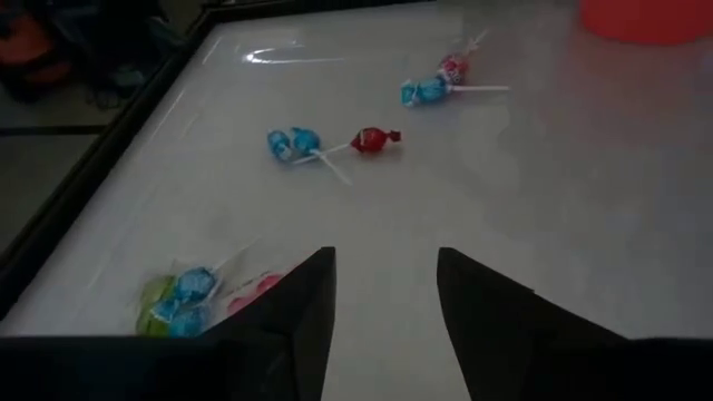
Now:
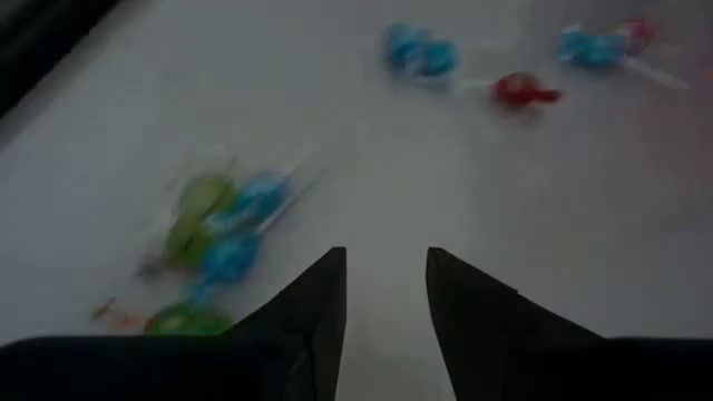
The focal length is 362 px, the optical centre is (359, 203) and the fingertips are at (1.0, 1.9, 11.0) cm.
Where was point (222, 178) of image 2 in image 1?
[167, 276]
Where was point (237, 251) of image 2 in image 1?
[190, 320]
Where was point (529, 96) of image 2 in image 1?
[382, 140]
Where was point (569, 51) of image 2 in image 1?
[408, 98]
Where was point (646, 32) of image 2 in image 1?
[458, 65]
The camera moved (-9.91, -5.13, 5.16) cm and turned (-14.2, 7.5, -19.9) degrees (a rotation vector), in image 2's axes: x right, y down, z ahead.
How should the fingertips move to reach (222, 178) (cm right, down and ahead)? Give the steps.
Match in image 1: (167, 276)
Lens distortion: small
With the camera's turn undone = (167, 276) rotated by (14.2, -7.5, 19.9) degrees = (102, 105)
Shift in x = 102 - 222 = -120 px
Pixels from centre = 102 - 359 = -257 px
Depth = (focal length * move right - pixels from centre * move ahead) / shift = (362 * (-9.91) - (-257) * 5.16) / (-120) = (-3587.42 - (-1326.12)) / (-120) = -2261.3 / (-120) = 18.8 cm
Right of the camera = (x - centre x) * depth / focal length = (222 - 359) * 18.8 / 362 = -7.1 cm
Down from the camera = (y - centre y) * depth / focal length = (178 - 203) * 18.8 / 362 = -1.3 cm
From the fingertips = (right, down, depth) - fingertips = (-7.1, -1.3, 18.8) - (1.0, 1.9, 11.0) = (-8.1, -3.2, 7.8) cm
Would closing now pinch that exact spot? no
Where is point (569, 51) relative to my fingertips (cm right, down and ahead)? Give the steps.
Match in image 1: (408, 98)
Lens distortion: small
With the camera's turn undone = (408, 98) rotated by (14.2, -7.5, 19.9) degrees = (416, 13)
Shift in x = 416 - 569 = -153 px
Pixels from centre = 416 - 359 = 57 px
Depth = (focal length * move right - pixels from centre * move ahead) / shift = (362 * (-9.91) - 57 * 5.16) / (-153) = (-3587.42 - 294.12) / (-153) = -3881.54 / (-153) = 25.4 cm
Right of the camera ≈ 15.0 cm
Down from the camera ≈ -10.8 cm
From the fingertips = (right, down, depth) - fingertips = (15.0, -10.8, 25.4) - (1.0, 1.9, 11.0) = (14.0, -12.7, 14.4) cm
Would closing now pinch that exact spot? no
